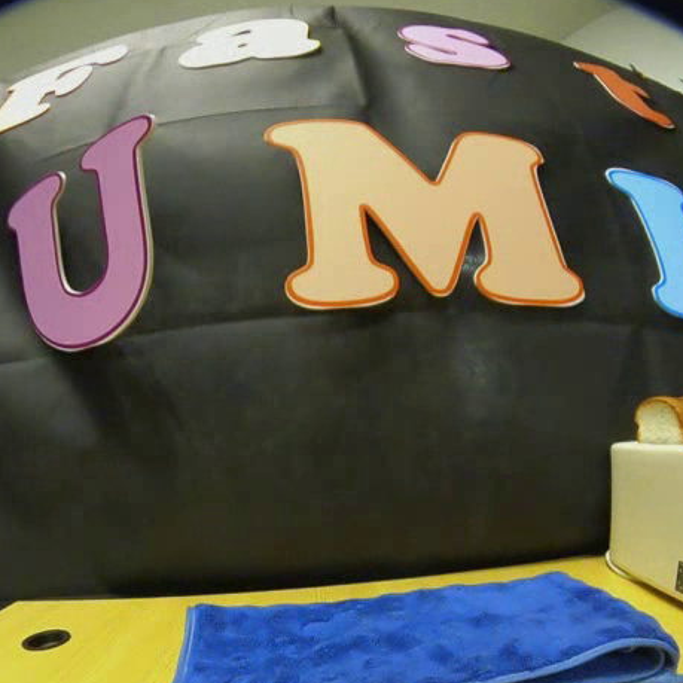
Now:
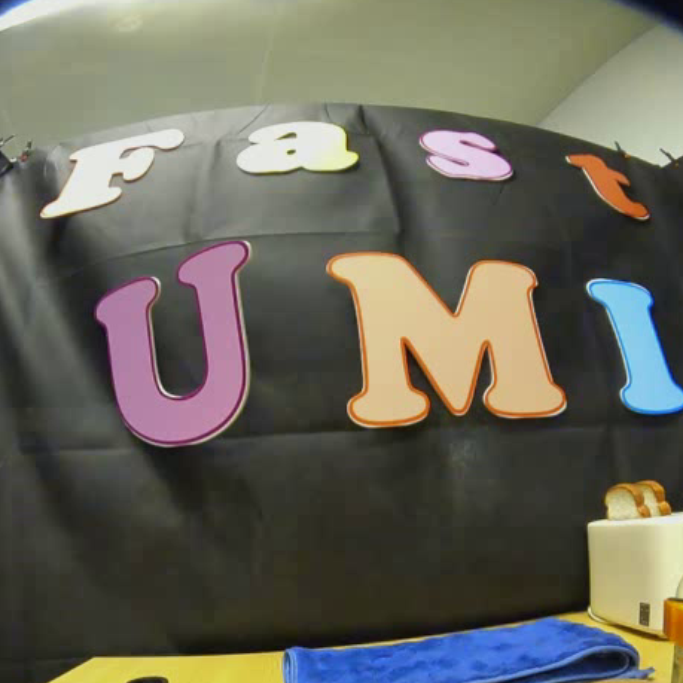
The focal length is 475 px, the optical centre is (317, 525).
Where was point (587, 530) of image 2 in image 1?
[610, 454]
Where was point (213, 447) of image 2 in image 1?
[123, 345]
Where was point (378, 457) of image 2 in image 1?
[331, 349]
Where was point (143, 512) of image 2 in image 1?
[57, 432]
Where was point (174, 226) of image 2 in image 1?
[99, 125]
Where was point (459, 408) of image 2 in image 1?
[439, 288]
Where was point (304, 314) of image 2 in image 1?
[237, 191]
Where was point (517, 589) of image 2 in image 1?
[517, 525]
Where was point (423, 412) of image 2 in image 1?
[390, 292]
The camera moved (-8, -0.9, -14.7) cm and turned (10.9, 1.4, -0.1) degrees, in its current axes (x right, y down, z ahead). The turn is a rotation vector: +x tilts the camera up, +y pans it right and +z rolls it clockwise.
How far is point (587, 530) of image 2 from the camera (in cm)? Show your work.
In image 1: (610, 454)
Lens distortion: too large to triangulate
Depth by eye ≈ 63.9 cm
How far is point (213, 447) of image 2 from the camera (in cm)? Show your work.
In image 1: (123, 345)
Lens distortion: too large to triangulate
Depth by eye ≈ 63.9 cm
